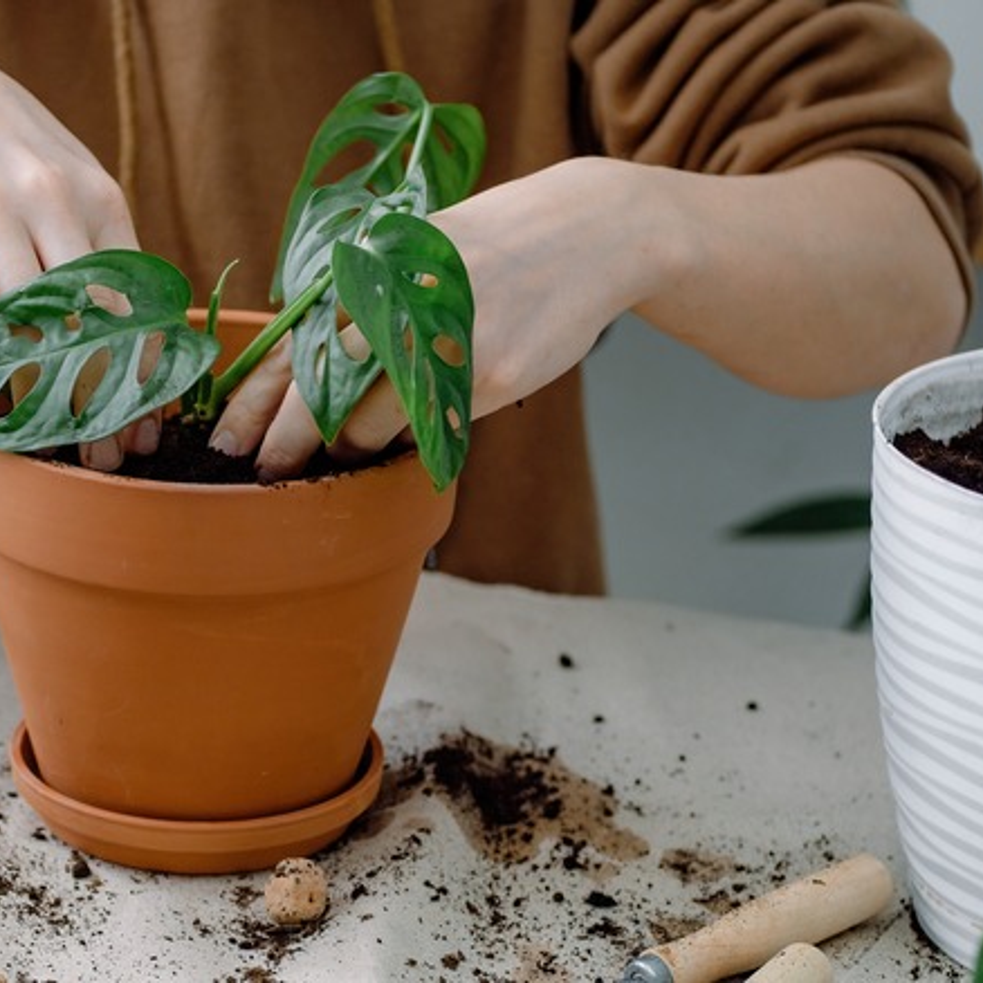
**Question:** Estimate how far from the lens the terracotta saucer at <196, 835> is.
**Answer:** 103.2 cm

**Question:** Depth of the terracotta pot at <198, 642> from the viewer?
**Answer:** 99.3 cm

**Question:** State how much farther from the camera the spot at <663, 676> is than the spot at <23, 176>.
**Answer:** 17.3 cm

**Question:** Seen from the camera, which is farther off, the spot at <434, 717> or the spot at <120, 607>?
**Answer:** the spot at <434, 717>

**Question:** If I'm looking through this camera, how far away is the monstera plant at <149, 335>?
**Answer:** 97.7 cm

